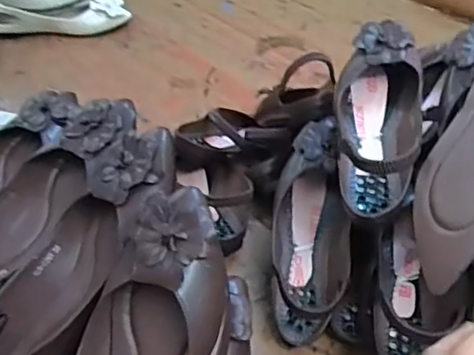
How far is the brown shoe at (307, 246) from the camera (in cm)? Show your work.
Opposite edges: (312, 121), (308, 345)
Actual size across the line of sight ≈ 24.9 cm
Apparent size = √((312 - 308)² + (345 - 121)²) = 224 px
Focal length ≈ 590 px
Depth = focal length × actual size / apparent size = 590 × 24.9 / 224 = 65.6 cm
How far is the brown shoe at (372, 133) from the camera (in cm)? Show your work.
Opposite edges: (378, 21), (378, 223)
Actual size across the line of sight ≈ 20.3 cm
Apparent size = 223 - 21 = 202 px
Depth = focal length × actual size / apparent size = 590 × 20.3 / 202 = 59.3 cm
